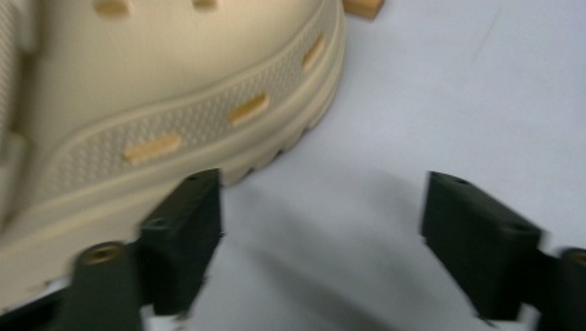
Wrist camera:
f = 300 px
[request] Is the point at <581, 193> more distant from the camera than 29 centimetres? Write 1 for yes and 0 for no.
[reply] 0
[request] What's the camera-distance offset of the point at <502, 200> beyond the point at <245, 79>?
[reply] about 2.1 centimetres
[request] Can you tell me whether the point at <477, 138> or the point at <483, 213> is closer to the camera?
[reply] the point at <483, 213>
